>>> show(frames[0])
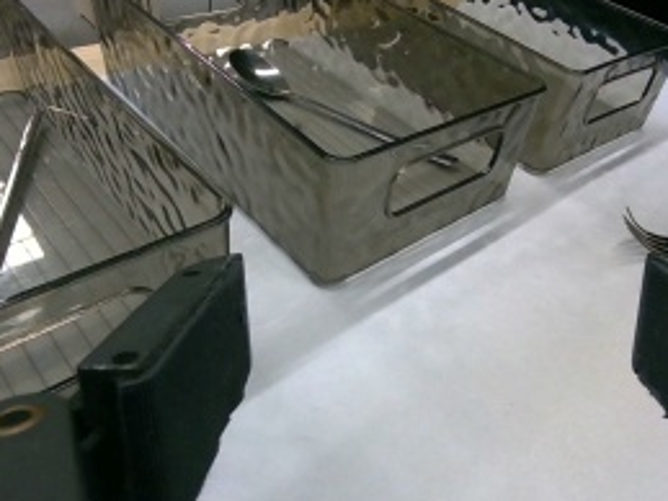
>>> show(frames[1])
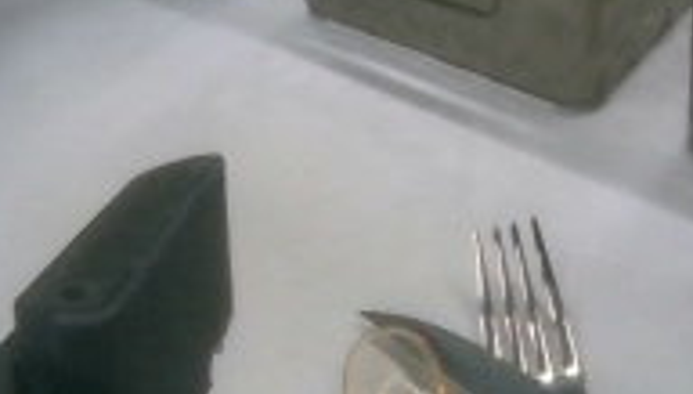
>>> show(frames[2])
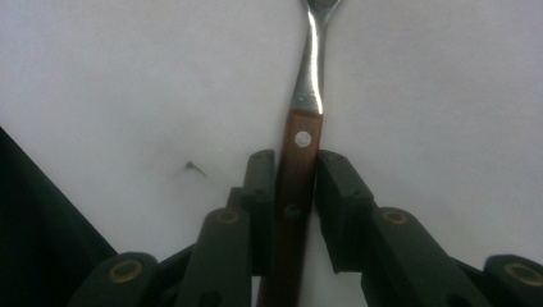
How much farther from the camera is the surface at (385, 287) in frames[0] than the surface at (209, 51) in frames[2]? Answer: 173 millimetres
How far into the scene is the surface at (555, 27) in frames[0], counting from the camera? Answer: approximately 474 millimetres
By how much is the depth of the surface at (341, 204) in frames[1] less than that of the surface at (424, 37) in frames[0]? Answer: 93 millimetres
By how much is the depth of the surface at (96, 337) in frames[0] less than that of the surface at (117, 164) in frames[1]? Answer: 62 millimetres
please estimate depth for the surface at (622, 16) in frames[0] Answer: approximately 425 millimetres
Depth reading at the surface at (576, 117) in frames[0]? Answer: approximately 350 millimetres
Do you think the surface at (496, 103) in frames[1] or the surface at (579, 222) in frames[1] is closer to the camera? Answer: the surface at (579, 222) in frames[1]
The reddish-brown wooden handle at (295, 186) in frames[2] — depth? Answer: approximately 88 millimetres
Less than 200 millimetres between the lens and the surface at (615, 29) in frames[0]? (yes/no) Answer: no
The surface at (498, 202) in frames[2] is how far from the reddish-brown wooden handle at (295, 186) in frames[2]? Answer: approximately 84 millimetres
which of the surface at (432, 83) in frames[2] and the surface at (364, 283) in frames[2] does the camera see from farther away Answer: the surface at (432, 83) in frames[2]
